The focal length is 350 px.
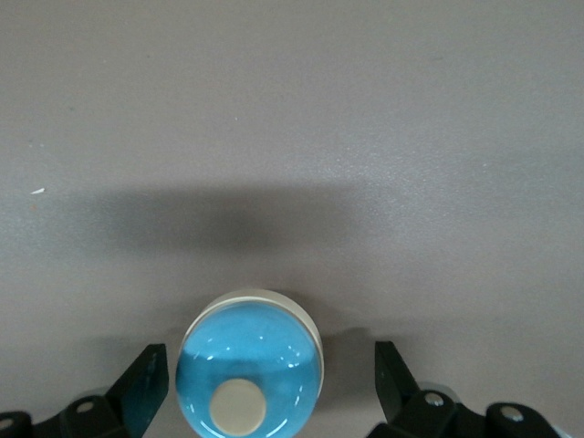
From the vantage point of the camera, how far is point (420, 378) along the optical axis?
0.158 meters

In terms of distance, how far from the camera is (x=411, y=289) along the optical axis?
156 mm

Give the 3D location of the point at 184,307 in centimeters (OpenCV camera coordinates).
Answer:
(-5.0, 3.9, 16.0)

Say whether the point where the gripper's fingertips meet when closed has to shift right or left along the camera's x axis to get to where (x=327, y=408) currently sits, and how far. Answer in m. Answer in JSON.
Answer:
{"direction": "right", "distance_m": 0.026}

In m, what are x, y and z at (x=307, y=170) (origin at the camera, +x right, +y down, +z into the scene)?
(0.006, -0.022, 0.155)

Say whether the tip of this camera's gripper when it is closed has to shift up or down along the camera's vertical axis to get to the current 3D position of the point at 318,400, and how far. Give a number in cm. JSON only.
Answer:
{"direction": "down", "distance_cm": 2.2}

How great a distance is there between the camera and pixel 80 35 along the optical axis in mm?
155

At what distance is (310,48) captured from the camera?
6.00 inches

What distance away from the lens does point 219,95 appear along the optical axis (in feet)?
0.507

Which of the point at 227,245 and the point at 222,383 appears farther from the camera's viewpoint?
the point at 227,245

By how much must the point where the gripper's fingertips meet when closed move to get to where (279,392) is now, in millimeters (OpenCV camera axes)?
(5, 4, -34)

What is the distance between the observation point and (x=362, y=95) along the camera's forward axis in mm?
153

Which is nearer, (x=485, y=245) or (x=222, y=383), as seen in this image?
(x=222, y=383)

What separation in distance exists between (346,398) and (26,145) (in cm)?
18.5

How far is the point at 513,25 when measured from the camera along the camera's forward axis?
149 millimetres

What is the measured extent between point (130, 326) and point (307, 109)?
126 mm

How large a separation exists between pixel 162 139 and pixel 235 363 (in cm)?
10.0

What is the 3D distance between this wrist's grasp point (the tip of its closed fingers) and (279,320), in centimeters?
3.4

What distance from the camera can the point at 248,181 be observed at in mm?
156

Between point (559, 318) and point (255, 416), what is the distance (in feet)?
0.449

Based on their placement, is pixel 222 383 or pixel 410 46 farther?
pixel 410 46

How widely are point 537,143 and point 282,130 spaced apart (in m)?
0.111

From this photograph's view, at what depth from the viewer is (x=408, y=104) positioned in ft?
0.499

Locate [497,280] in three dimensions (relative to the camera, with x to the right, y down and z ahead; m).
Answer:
(0.090, 0.027, 0.154)

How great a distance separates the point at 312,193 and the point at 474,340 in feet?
0.320
